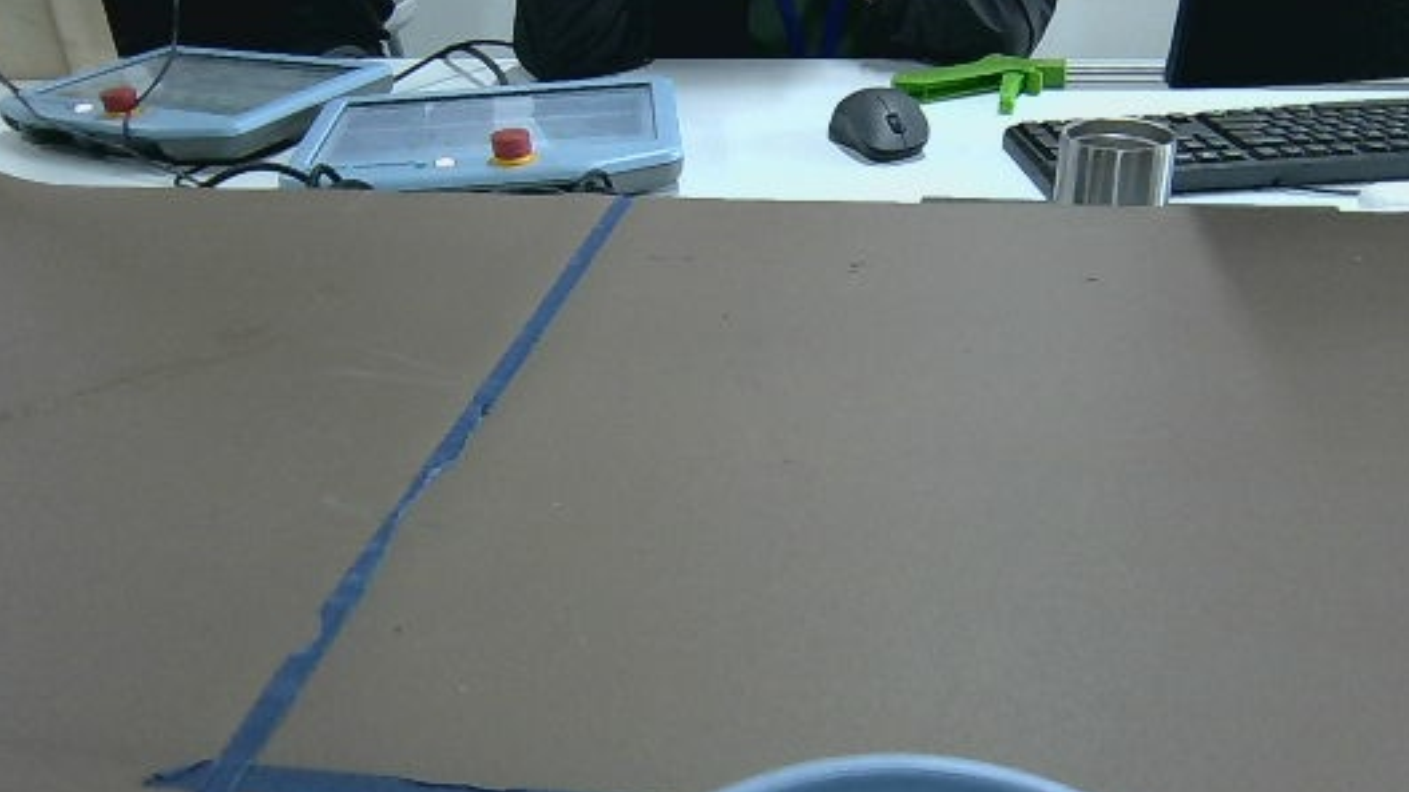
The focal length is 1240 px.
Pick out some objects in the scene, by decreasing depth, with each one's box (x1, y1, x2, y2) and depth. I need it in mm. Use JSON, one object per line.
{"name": "green plastic clamp", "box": [893, 54, 1067, 115], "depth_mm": 1110}
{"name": "black computer mouse", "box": [829, 86, 928, 161], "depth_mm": 982}

